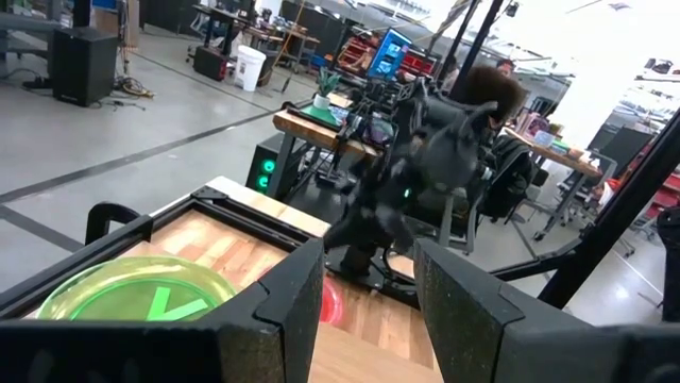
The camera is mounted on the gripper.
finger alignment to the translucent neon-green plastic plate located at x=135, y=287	Left: 203 millimeters / down: 134 millimeters.
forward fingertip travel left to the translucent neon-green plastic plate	171 millimeters.
